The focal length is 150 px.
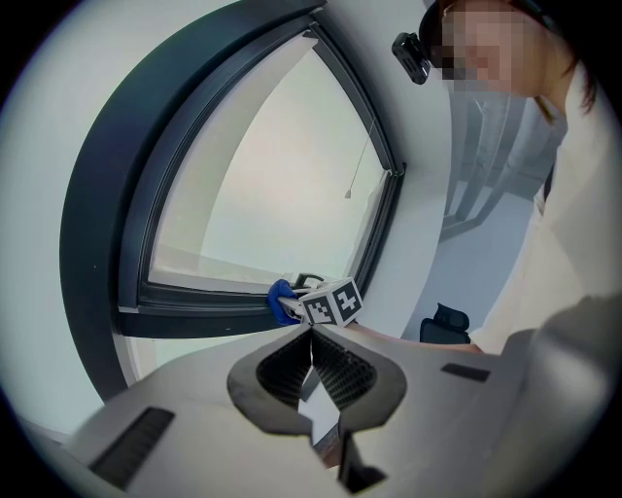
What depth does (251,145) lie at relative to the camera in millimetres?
266

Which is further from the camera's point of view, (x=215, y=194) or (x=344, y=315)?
(x=215, y=194)

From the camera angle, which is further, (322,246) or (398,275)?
(398,275)

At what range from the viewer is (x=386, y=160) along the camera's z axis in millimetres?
651

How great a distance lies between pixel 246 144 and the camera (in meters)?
0.258

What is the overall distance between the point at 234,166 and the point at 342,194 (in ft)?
1.310

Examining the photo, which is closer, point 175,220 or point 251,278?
point 175,220

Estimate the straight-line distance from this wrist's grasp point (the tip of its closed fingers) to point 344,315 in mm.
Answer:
127

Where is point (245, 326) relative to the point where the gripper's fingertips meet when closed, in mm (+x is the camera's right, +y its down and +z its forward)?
(-161, 125, 196)

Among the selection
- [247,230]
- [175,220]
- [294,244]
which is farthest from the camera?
[294,244]

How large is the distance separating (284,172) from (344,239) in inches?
15.70

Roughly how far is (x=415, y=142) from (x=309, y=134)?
0.618 m

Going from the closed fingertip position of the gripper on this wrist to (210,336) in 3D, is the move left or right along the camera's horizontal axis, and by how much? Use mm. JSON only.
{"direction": "left", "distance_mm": 217}

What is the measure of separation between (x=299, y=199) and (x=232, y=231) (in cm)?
20.3

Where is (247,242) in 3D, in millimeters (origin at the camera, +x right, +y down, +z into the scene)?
(-150, -18, 332)

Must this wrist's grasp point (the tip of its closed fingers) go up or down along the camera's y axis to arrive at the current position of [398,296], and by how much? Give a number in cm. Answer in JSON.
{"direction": "down", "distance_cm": 17.3}

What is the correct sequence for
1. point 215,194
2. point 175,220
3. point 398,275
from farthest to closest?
point 398,275 → point 215,194 → point 175,220

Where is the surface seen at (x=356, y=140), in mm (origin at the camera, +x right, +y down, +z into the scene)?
(187, -453, 509)

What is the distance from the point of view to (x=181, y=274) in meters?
0.234

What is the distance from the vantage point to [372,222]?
0.751 metres

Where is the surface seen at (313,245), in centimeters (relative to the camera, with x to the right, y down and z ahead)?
(0.9, -1.6, 50.4)

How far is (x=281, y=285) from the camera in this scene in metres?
0.351

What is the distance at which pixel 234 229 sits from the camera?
301 millimetres

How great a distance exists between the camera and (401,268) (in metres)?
0.664

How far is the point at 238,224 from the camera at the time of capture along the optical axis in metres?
0.304

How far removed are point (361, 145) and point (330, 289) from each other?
2.085ft

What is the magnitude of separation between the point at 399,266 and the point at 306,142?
2.223 feet
